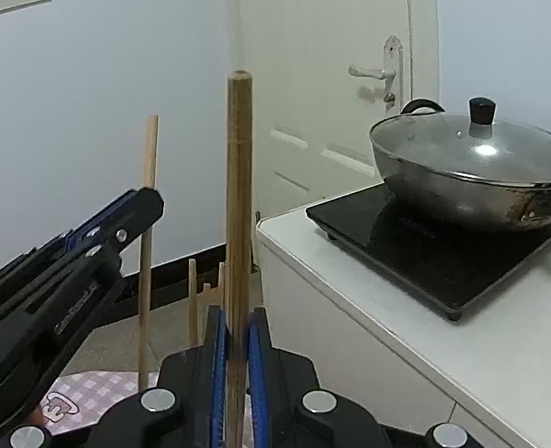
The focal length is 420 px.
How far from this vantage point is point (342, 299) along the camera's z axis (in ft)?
1.615

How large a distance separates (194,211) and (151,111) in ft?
1.547

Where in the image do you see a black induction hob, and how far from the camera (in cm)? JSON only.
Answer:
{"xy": [427, 241], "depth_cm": 50.6}

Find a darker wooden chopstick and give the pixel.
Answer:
[237, 180]

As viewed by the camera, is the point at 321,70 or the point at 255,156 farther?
the point at 255,156

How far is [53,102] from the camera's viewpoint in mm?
1333

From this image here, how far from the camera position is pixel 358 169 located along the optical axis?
1170mm

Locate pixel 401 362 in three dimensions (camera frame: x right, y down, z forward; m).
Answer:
(0.136, 0.147, 0.421)

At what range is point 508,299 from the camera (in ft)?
1.478

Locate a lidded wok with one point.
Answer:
(474, 166)

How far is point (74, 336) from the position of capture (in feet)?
0.389

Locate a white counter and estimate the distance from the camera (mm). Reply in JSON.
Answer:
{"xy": [474, 351], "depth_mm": 387}

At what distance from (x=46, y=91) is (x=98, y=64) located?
0.215 m

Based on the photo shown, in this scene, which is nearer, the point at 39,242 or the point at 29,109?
the point at 29,109

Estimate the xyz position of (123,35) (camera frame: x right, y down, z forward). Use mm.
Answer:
(-546, -691, 1369)

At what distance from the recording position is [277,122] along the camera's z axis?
1.481 metres

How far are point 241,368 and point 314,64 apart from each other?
1.190 m

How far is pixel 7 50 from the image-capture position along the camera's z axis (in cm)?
117.5

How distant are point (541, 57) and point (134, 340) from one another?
5.143 ft

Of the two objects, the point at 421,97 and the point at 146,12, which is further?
the point at 146,12

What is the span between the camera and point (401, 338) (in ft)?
1.371
